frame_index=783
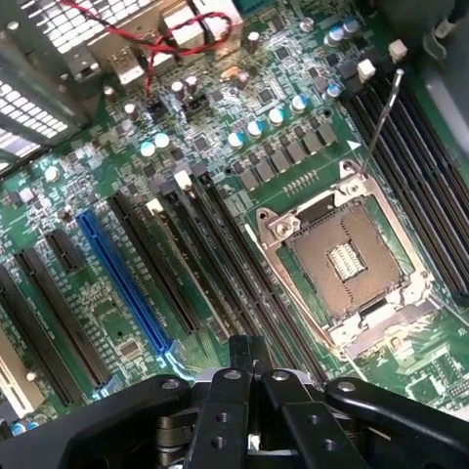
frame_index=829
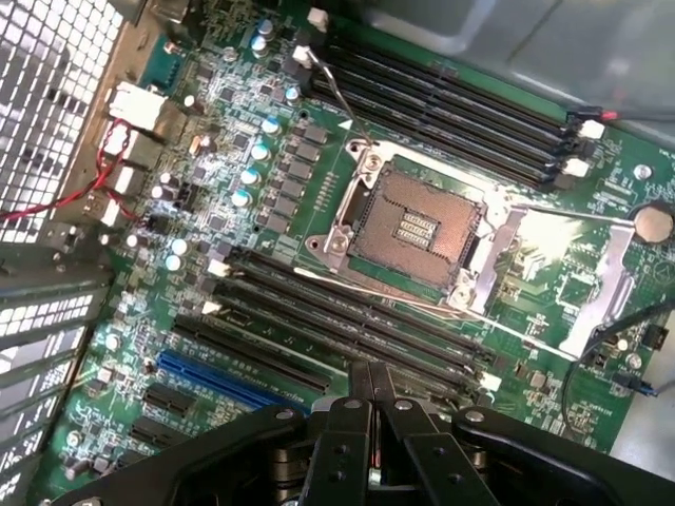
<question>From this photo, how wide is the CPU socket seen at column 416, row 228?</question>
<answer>5.9 cm.</answer>
